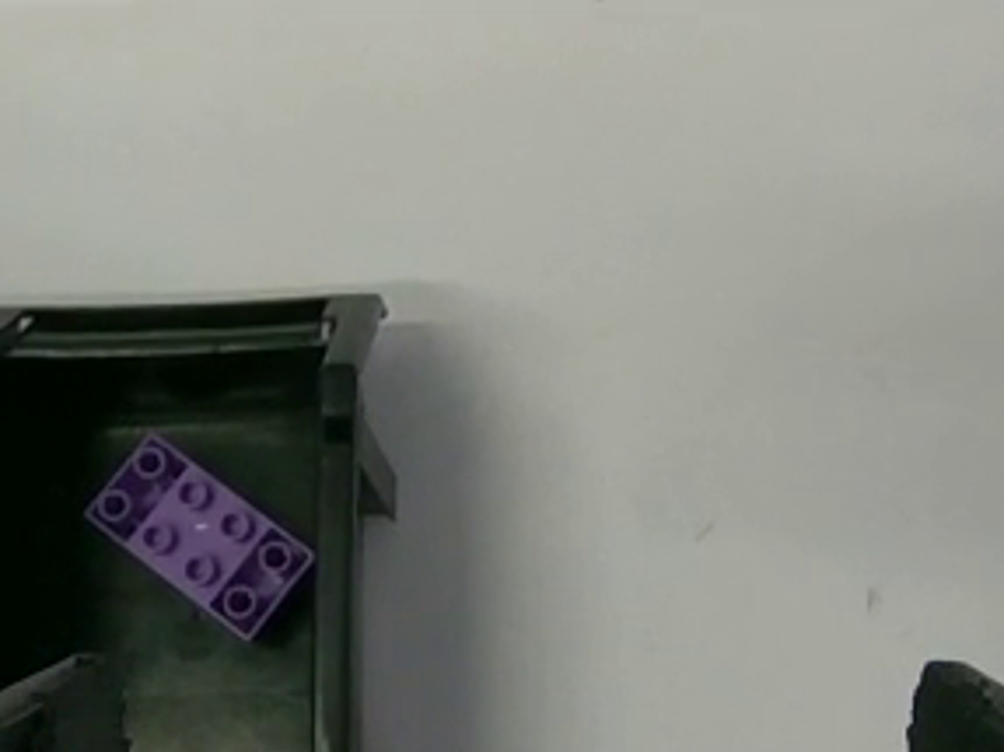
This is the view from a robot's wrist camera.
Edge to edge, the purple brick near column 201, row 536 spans 0.032 metres.
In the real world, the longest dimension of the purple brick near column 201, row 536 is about 0.063 metres.
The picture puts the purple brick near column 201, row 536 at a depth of 0.398 metres.
